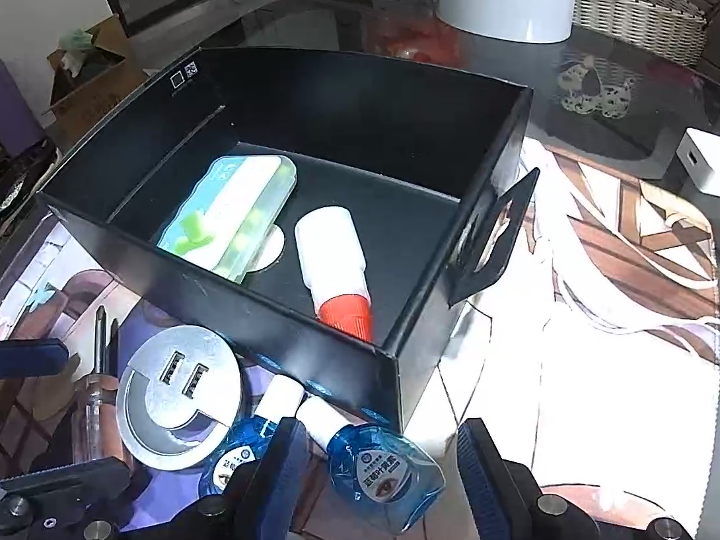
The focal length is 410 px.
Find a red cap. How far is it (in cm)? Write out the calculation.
Pixel: (346, 315)
Edge pixels: (325, 303), (371, 321)
Size in the image = sqrt((371 - 325)^2 + (321 - 303)^2) = 49 px
True size ≈ 1.8 cm
Distance = focal length * true size / size in the image = 410 * 1.8 / 49 = 15.1 cm
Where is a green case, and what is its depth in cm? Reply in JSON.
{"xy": [231, 208], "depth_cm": 17.2}
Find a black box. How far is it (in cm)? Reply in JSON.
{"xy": [337, 90], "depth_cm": 16.5}
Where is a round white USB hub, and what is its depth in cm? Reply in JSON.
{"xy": [178, 393], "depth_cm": 13.9}
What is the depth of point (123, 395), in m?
0.14
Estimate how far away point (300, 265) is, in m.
0.18
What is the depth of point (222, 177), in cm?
18.6
